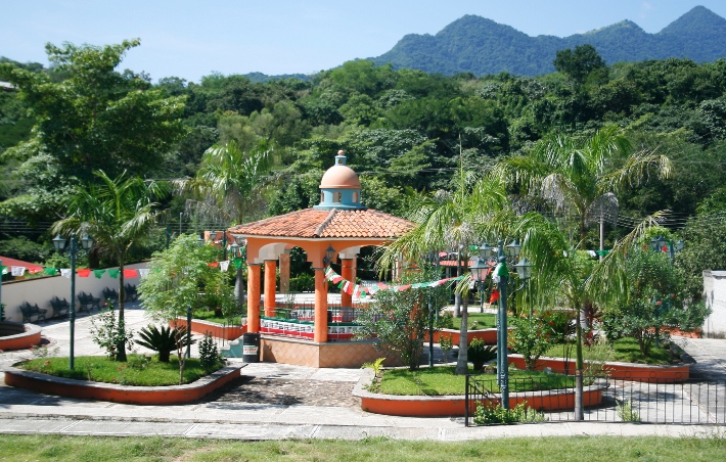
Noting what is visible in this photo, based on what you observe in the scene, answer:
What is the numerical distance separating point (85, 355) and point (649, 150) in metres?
33.5

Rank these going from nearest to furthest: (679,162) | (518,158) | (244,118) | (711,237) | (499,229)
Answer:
(499,229)
(518,158)
(711,237)
(679,162)
(244,118)

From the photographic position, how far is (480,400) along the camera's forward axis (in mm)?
15117

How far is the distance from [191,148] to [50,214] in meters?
23.6

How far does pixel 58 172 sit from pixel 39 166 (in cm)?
108

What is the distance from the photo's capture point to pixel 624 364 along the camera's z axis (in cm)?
1938

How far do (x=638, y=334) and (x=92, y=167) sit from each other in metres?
26.7

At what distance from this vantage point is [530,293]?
46.0ft

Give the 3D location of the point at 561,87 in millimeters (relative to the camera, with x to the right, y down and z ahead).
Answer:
(17199, -12424, 63156)

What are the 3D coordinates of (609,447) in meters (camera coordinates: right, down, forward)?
(3.81, 3.34, 11.27)

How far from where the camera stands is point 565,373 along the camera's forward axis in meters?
18.2

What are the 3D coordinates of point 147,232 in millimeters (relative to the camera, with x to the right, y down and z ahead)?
(-5397, 38, 18312)

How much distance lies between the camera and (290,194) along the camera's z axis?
40.7 metres

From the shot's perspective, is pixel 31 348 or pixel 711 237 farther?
pixel 711 237

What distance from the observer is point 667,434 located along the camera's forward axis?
41.0 ft

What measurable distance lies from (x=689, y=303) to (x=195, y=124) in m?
51.2

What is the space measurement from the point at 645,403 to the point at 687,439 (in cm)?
481

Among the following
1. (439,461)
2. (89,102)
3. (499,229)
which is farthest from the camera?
(89,102)

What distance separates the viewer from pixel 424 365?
20.6 metres

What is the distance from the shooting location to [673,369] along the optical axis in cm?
1903

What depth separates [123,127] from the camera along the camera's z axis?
35688 mm

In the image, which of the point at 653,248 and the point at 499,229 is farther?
the point at 653,248
